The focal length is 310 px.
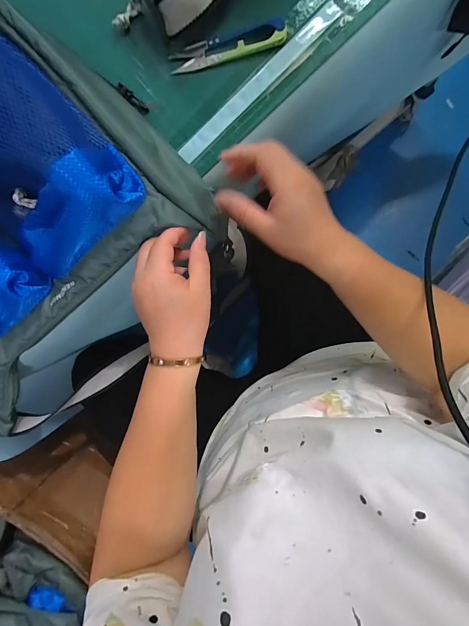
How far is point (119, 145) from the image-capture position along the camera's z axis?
0.281 metres

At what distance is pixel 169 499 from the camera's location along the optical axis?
287mm

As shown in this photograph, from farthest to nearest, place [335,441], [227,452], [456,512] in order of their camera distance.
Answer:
[227,452], [335,441], [456,512]

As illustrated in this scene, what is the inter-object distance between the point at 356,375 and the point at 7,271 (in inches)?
15.35

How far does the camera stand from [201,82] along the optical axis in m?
0.327

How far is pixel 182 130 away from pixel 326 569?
39.4 centimetres

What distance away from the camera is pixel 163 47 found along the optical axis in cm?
33.5

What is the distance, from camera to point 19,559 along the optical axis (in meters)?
0.493

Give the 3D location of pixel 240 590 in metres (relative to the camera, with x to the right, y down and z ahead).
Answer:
(0.004, 0.177, 0.198)

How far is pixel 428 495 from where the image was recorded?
18.2cm

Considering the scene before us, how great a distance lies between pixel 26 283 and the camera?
30.1 cm

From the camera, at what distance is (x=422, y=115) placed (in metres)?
0.946

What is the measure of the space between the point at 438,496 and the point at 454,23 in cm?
50.9

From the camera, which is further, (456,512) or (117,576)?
(117,576)

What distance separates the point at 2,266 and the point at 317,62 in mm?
361

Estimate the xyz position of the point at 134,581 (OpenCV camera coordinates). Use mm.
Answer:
(-82, 222, 257)

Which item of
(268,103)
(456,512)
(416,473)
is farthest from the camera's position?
(268,103)

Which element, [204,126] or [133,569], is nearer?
[133,569]

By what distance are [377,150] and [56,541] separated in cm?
127.6

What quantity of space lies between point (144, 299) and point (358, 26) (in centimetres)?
33.0

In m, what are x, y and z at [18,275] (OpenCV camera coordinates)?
(-0.206, -0.036, 0.295)

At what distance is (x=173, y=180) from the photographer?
294mm

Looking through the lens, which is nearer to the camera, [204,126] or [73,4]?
[204,126]
